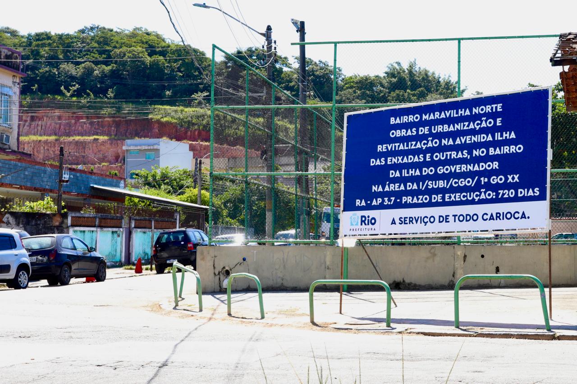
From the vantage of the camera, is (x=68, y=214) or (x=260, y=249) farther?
(x=68, y=214)

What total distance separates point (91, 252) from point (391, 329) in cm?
1432

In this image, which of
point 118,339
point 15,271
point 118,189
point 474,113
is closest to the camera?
point 118,339

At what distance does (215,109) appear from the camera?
14633 mm

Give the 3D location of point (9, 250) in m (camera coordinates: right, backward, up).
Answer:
(-7.23, -17.33, -1.51)

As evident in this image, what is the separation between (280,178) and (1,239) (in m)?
7.41

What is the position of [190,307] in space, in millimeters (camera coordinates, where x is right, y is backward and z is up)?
(-1829, -12406, -2143)

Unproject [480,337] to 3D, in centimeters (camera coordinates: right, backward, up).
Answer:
(244, -848, -186)

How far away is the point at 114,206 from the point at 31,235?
18.3 feet

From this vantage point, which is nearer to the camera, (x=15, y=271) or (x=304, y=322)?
(x=304, y=322)

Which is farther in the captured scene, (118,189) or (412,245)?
(118,189)

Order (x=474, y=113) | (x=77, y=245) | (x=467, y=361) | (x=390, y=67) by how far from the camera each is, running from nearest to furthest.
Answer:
1. (x=467, y=361)
2. (x=474, y=113)
3. (x=390, y=67)
4. (x=77, y=245)

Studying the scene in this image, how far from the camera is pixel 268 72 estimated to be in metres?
21.3

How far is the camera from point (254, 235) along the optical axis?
14.9 meters

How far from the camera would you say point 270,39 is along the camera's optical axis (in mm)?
22781

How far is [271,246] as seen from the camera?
1445 centimetres

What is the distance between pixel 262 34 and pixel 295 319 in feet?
48.7

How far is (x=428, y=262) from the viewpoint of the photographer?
13.9 m

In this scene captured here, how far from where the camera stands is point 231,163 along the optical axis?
15.4 m

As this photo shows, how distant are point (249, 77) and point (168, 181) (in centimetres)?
4926

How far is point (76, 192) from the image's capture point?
139 ft

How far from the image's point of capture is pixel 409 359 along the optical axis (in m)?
6.89

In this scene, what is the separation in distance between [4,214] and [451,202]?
2011cm
